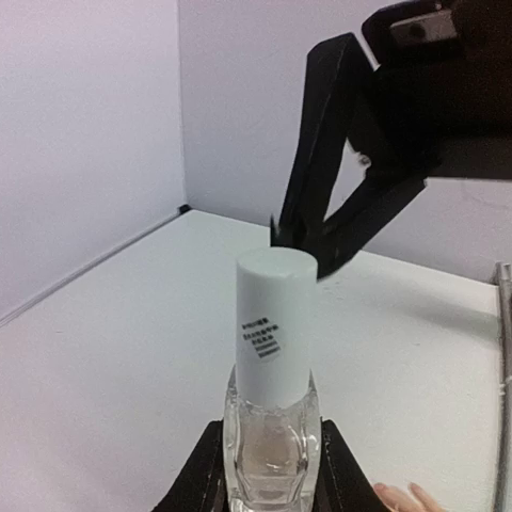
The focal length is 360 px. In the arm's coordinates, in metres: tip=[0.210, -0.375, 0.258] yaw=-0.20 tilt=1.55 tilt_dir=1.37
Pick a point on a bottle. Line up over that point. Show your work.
Bottle: pixel (273, 421)
Spot straight below the gripper: (275, 433)
Gap right in the picture ≈ -0.001 m
Gap up in the picture ≈ -0.010 m (measured parallel to the ground, though from here the point appears above the landing spot)
Picture right, in the arm's axes = (cos(yaw), sin(yaw)) = (cos(-0.20), sin(-0.20)) = (0.980, -0.199)
Picture up, in the arm's axes = (-sin(yaw), cos(yaw)) = (0.199, 0.980)
Move = gap right × picture right + gap up × picture up = -0.001 × (0.980, -0.199) + (-0.010) × (0.199, 0.980) = (-0.003, -0.010) m
Target = tip + move = (0.210, -0.375) + (-0.003, -0.010) = (0.207, -0.385) m
Length of the move = √((-0.003)² + (-0.010)²) = 0.010 m
Lined up to begin with (within 0.02 m)? 0.010 < 0.02, so yes
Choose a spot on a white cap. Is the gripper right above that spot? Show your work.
White cap: pixel (275, 276)
Spot straight below the gripper: (275, 433)
Gap right in the picture ≈ -0.001 m
Gap up in the picture ≈ 0.001 m
Picture right, in the arm's axes = (cos(yaw), sin(yaw)) = (cos(-0.20), sin(-0.20)) = (0.980, -0.199)
Picture up, in the arm's axes = (-sin(yaw), cos(yaw)) = (0.199, 0.980)
Move = gap right × picture right + gap up × picture up = -0.001 × (0.980, -0.199) + 0.001 × (0.199, 0.980) = (-0.001, 0.001) m
Target = tip + move = (0.210, -0.375) + (-0.001, 0.001) = (0.209, -0.374) m
Length of the move = √((-0.001)² + 0.001²) = 0.001 m
Lined up (within 0.02 m)? 0.001 < 0.02, so yes
